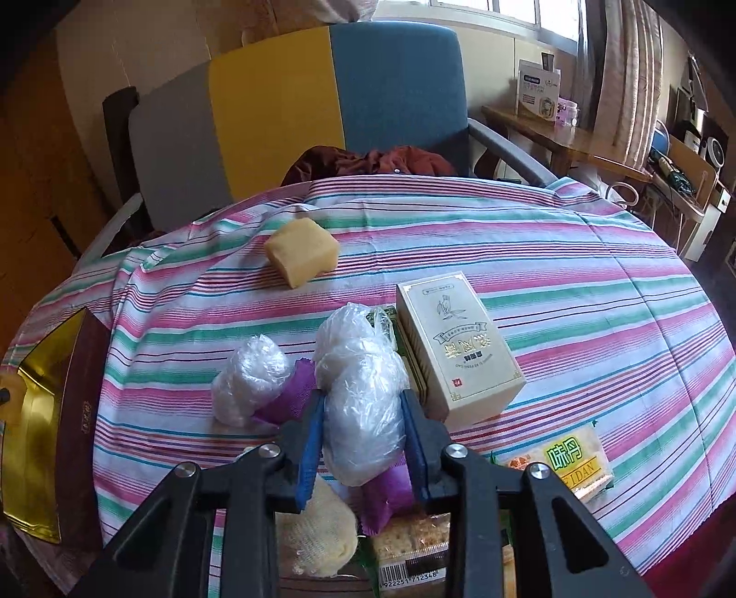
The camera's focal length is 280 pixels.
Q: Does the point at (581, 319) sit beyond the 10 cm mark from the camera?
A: yep
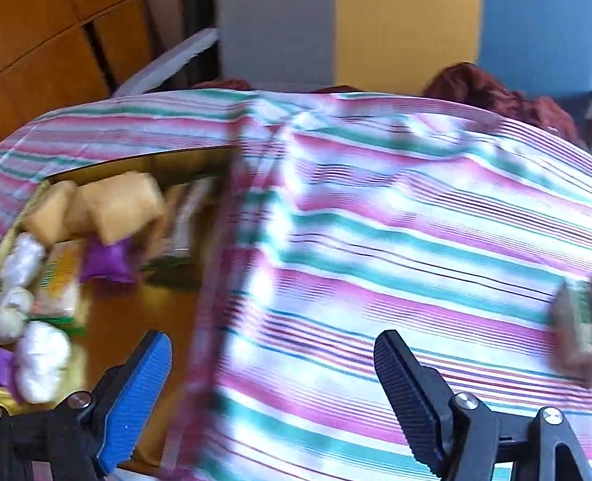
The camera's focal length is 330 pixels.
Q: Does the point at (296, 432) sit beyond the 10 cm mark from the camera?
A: yep
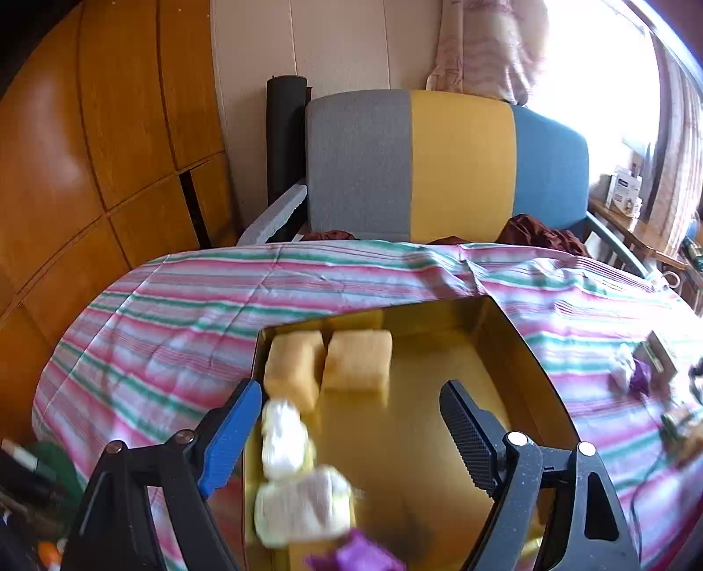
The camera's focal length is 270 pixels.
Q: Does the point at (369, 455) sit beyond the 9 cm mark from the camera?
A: yep
